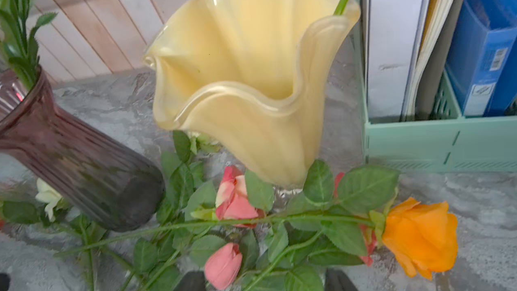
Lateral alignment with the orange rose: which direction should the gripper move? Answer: Right.
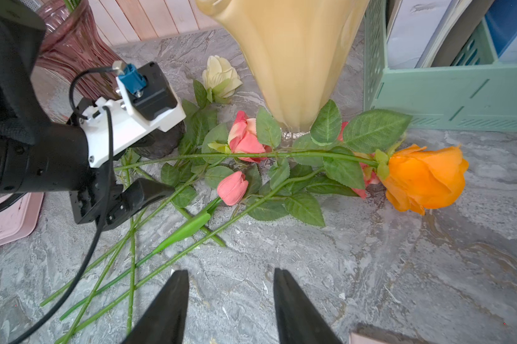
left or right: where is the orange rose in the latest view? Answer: Right.
